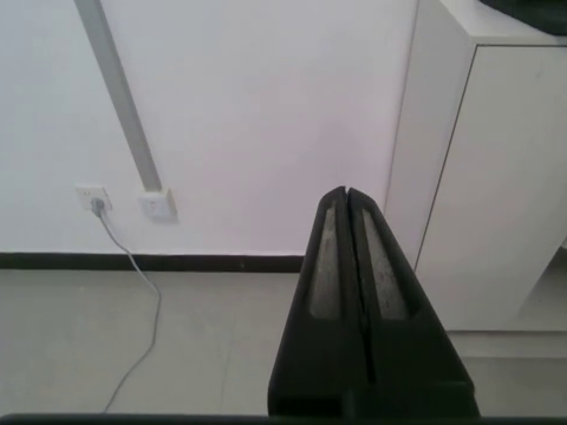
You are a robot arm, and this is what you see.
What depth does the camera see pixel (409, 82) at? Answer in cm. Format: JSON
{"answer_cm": 59.1}
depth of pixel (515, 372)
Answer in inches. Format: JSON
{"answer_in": 29.7}
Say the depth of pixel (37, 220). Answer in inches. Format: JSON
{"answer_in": 34.6}
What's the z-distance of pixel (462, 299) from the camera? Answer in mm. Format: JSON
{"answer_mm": 627}
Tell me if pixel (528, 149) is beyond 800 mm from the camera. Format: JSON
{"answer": false}
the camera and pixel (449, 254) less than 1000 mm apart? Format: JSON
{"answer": true}
